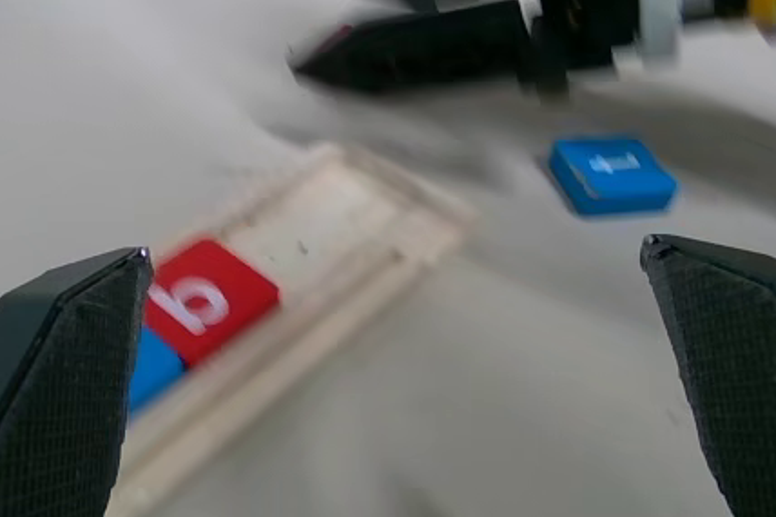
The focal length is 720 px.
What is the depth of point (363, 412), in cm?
16.1
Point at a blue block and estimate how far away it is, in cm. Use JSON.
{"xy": [610, 176], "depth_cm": 22.0}
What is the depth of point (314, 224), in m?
0.21
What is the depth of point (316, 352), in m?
0.17
